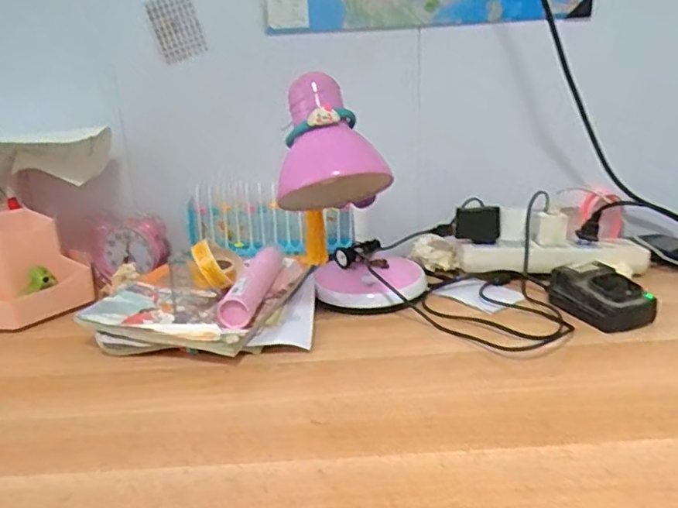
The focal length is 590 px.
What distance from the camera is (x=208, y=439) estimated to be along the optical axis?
0.47 metres

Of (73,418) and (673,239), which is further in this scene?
(673,239)

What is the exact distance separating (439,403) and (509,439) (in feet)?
0.23

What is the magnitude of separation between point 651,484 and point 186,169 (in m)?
0.73

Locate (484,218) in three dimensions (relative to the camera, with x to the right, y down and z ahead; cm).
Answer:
(18.7, -4.5, 75.7)

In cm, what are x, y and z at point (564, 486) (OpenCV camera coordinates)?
(15.4, 15.8, 40.1)

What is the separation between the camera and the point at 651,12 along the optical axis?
0.78 meters

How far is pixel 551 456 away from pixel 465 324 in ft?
0.77

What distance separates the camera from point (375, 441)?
18.12 inches

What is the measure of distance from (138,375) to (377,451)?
0.855 ft

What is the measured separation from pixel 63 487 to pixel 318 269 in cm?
40.1

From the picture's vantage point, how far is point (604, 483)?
1.321ft

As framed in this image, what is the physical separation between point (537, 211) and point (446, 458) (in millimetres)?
425

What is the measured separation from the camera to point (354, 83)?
796 mm

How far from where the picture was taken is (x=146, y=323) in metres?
0.60

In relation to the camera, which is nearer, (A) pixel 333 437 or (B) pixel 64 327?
(A) pixel 333 437

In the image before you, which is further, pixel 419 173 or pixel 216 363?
pixel 419 173

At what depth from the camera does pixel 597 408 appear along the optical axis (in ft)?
1.59

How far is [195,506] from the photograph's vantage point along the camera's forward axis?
0.41m

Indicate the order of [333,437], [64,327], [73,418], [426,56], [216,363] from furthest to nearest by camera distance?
[426,56], [64,327], [216,363], [73,418], [333,437]

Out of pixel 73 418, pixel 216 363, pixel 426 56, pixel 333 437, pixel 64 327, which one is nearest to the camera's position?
pixel 333 437

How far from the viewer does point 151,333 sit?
23.66 inches

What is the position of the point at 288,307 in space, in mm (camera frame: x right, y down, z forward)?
(-59, 63, 689)
